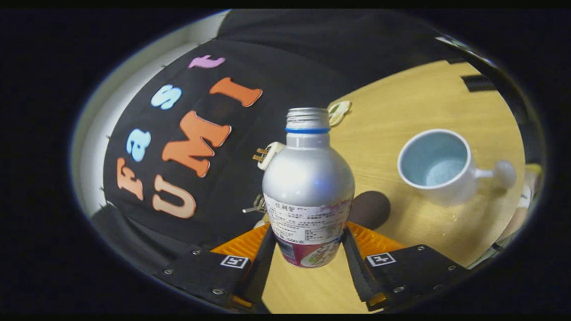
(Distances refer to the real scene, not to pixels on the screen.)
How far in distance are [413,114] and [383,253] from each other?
257 mm

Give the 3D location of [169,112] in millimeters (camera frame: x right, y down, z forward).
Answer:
(-594, -283, 636)

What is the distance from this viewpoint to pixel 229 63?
26.13 inches

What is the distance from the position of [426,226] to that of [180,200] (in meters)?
0.92

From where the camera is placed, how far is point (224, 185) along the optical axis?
2.424 feet

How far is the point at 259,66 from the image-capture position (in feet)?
2.29

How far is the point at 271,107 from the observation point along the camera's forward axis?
74.2cm

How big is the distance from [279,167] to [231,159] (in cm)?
69.0

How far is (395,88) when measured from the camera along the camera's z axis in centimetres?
26.2

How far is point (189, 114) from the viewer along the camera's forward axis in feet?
2.18

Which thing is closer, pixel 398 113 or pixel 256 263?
pixel 256 263

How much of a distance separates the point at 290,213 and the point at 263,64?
866 millimetres

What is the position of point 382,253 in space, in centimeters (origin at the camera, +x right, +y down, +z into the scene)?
(5.1, 5.8, 6.3)

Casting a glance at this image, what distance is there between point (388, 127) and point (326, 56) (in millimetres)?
736

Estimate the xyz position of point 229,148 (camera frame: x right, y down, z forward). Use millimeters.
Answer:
(-261, -66, 726)

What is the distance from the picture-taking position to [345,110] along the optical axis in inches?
17.19

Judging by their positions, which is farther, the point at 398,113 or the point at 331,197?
the point at 398,113

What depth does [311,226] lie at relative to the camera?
0.09 meters

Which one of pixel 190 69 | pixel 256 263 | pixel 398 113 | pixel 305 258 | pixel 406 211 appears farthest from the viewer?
pixel 190 69

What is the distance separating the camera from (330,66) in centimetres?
74.7

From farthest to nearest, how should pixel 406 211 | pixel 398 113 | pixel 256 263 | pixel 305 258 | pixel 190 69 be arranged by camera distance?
pixel 190 69, pixel 398 113, pixel 406 211, pixel 305 258, pixel 256 263

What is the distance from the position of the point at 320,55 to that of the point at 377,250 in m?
0.97

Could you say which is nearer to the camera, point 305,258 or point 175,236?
point 305,258
